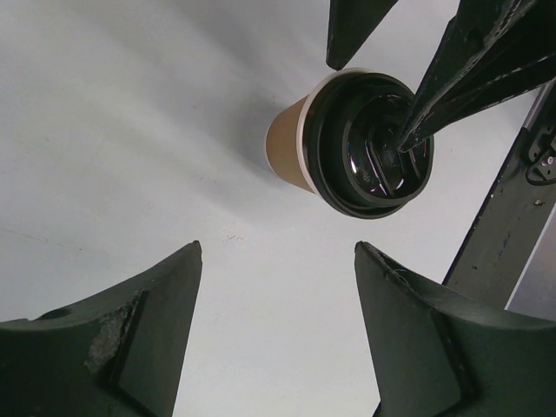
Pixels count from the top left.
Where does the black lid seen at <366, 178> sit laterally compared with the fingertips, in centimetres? 5.2 centimetres right
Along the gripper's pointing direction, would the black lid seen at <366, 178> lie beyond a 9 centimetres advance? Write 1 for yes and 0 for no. 0
